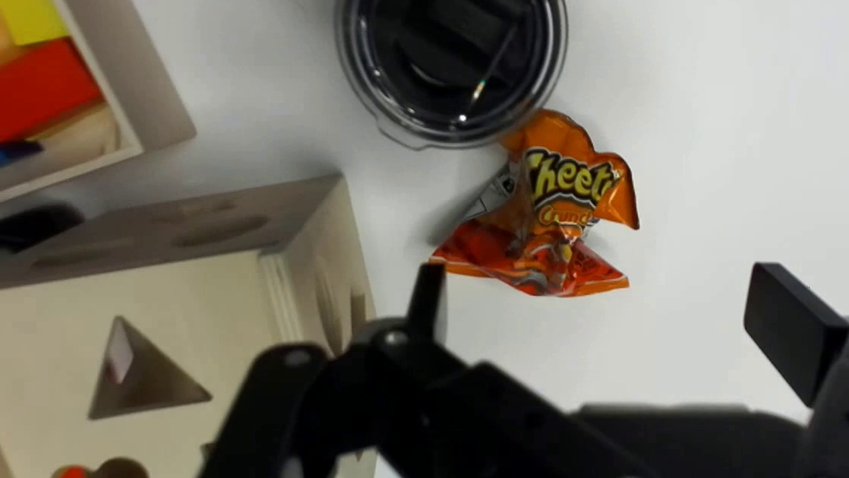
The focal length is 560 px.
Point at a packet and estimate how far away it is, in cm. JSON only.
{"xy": [562, 188], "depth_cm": 28.5}
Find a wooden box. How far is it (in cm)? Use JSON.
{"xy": [221, 276], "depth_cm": 21.6}
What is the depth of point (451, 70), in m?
0.257
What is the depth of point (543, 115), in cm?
29.8
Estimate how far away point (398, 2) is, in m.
0.250
